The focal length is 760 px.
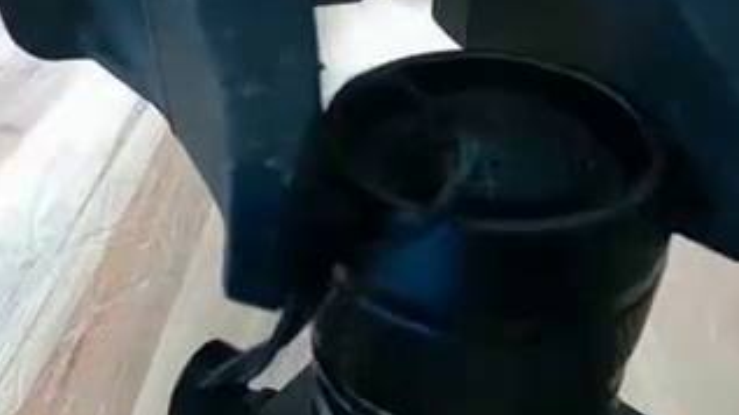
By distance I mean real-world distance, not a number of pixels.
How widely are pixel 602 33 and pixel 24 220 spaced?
0.867 feet

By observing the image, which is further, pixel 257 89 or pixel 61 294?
pixel 61 294

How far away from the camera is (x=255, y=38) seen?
63 mm

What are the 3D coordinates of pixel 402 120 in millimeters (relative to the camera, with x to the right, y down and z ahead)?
(3, -7, 65)

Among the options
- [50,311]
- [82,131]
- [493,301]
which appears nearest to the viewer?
[493,301]

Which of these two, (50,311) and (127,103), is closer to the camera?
(50,311)

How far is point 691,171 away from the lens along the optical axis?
6.4cm

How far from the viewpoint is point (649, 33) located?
0.217ft

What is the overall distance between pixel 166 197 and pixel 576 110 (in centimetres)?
24.9

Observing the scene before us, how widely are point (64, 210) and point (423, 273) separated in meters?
0.265

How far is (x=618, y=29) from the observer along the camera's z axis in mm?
71

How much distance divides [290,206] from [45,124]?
0.329m

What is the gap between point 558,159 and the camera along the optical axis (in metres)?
0.061

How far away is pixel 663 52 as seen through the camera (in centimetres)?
6.5

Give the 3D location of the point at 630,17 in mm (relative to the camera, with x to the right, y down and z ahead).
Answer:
(23, -17, 68)

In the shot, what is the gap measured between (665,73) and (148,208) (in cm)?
25.0

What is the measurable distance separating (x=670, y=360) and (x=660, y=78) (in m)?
0.166

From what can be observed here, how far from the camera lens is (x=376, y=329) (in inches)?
2.36

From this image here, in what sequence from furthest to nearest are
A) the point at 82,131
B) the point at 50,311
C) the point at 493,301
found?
1. the point at 82,131
2. the point at 50,311
3. the point at 493,301

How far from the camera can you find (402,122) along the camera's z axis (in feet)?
0.212

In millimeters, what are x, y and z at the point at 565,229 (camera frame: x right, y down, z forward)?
(14, 2, 53)

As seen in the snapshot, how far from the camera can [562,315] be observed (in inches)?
2.20

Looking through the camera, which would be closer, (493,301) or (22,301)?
(493,301)
